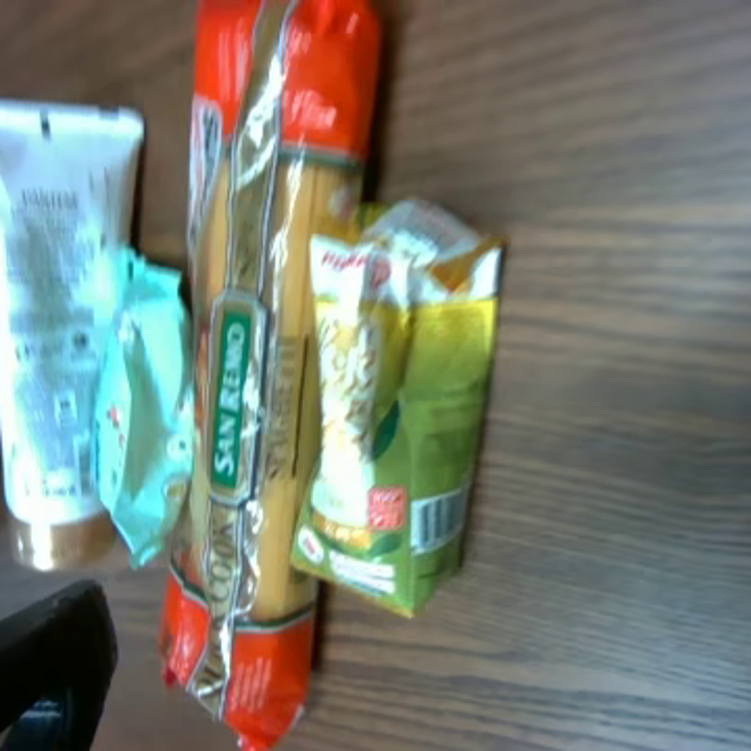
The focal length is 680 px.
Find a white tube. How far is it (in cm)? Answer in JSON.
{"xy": [49, 155], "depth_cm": 28.4}
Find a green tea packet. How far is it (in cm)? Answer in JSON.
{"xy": [144, 386], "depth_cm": 27.2}
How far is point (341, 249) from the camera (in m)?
0.21
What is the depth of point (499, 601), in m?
0.26
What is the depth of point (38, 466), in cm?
30.0
